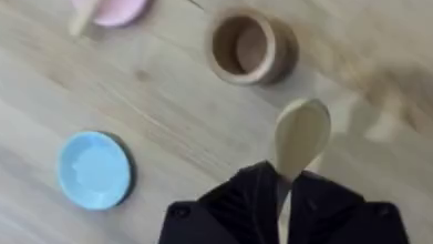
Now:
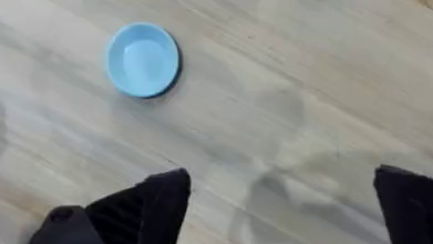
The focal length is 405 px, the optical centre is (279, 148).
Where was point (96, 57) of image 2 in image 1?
[52, 160]
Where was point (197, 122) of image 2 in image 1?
[152, 235]
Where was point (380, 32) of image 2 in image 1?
[352, 153]
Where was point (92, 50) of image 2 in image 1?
[47, 153]
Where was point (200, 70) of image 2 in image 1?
[155, 181]
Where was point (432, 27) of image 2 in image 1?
[416, 150]
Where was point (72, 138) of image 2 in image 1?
[33, 239]
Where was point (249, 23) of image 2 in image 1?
[205, 134]
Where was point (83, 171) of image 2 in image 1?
out of view
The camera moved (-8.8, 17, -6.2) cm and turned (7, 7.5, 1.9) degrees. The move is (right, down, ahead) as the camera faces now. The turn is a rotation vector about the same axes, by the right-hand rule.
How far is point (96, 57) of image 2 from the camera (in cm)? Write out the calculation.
In image 1: (52, 160)
Lens distortion: small
Without the rotation = (52, 160) rotated by (-7, -7.5, -1.9) degrees = (-26, 223)
Parallax in y = 223 - 57 = 166 px
Pixels from centre = 223 - 148 = 75 px
Depth = (focal length * move down - pixels from centre * move ahead) / parallax = (405 * 17 - 75 * (-6.2)) / 166 = (6885 - (-465)) / 166 = 7350 / 166 = 44.3 cm
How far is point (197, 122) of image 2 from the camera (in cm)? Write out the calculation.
In image 1: (152, 235)
Lens distortion: small
Without the rotation = (152, 235) rotated by (-7, -7.5, -1.9) degrees = (89, 300)
Parallax in y = 300 - 122 = 178 px
Pixels from centre = 300 - 148 = 152 px
Depth = (focal length * move down - pixels from centre * move ahead) / parallax = (405 * 17 - 152 * (-6.2)) / 178 = (6885 - (-942.4)) / 178 = 7827.4 / 178 = 44.0 cm
